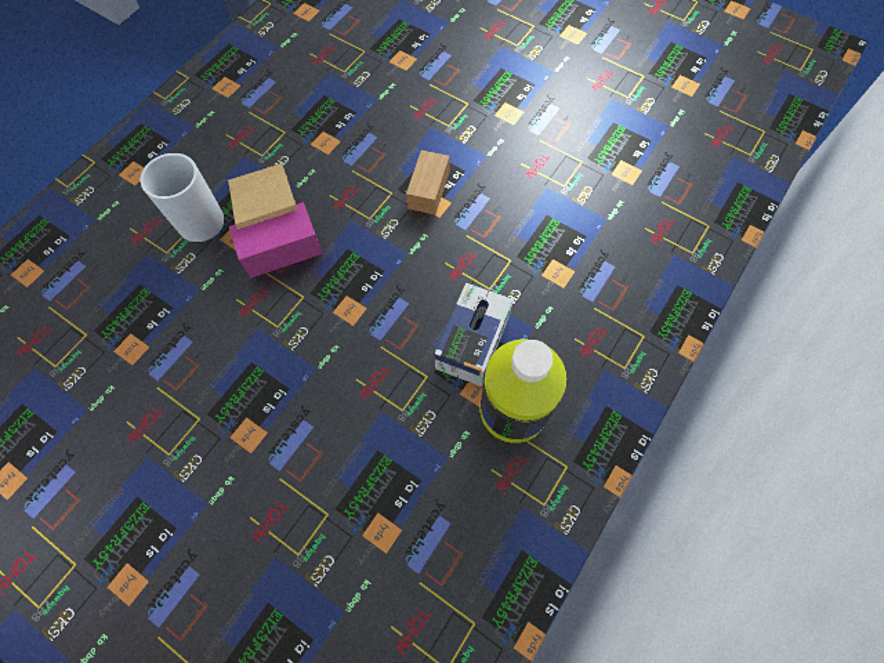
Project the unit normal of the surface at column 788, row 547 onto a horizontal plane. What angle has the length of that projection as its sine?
~90°

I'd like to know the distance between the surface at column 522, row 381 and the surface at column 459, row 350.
~0.112 m

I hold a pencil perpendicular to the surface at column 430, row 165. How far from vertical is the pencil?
~0°

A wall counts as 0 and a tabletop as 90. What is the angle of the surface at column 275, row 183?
~65°

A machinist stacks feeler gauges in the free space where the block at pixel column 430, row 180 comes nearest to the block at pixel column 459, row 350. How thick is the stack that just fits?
~0.114 m

